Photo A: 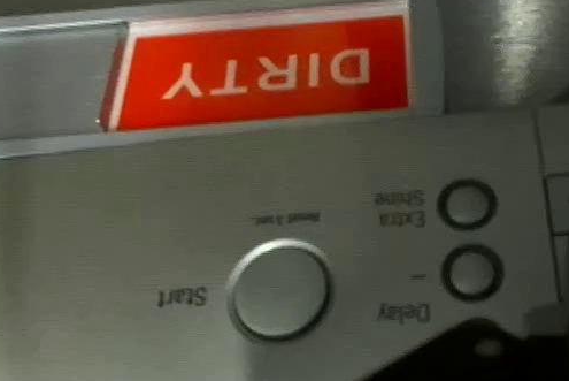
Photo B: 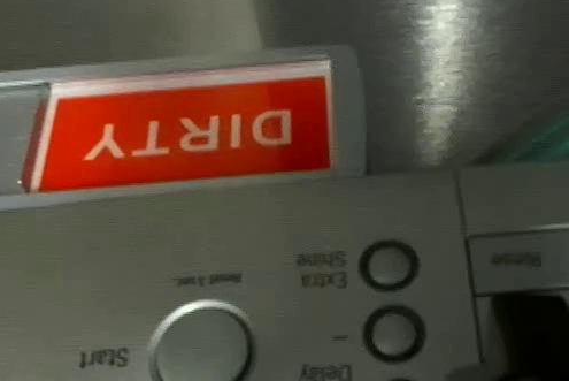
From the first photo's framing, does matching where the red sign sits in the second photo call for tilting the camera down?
no

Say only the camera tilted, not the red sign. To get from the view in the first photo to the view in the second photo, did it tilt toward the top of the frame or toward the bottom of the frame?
toward the top of the frame

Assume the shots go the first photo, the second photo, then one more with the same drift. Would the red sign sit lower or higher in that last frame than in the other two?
lower

